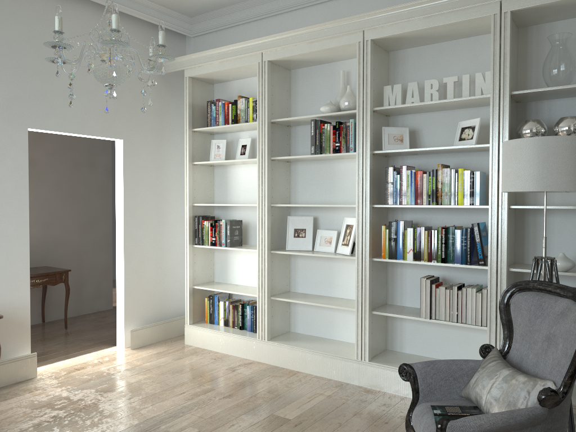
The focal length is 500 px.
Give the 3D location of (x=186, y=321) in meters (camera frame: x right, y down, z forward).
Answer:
(-1.00, 1.04, 4.94)

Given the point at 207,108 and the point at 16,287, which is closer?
the point at 16,287

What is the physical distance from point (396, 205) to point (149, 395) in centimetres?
230

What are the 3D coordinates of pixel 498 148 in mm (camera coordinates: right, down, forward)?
(1358, -438, 3223)

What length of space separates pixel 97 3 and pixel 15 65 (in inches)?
40.4

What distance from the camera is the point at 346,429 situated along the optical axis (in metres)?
3.10

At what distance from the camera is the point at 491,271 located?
3.27 metres

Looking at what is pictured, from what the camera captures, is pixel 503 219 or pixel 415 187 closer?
pixel 503 219

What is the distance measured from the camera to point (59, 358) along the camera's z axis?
4487 mm

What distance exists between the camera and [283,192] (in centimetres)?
456

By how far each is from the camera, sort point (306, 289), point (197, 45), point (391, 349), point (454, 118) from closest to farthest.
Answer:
1. point (454, 118)
2. point (391, 349)
3. point (306, 289)
4. point (197, 45)

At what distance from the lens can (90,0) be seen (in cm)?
445

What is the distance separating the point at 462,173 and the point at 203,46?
3.14m

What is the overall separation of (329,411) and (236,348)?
4.62ft

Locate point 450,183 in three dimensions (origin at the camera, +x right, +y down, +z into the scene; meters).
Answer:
(1.14, -0.23, 3.49)

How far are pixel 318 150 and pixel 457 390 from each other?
2.18 m

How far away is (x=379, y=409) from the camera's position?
340 cm

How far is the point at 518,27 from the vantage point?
3.46 meters

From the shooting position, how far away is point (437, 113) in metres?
3.83

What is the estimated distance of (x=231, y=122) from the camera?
4.77 meters

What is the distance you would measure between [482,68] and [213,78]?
252 centimetres

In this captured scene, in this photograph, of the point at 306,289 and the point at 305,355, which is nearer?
the point at 305,355

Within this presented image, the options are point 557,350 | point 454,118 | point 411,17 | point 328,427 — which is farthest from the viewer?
point 454,118
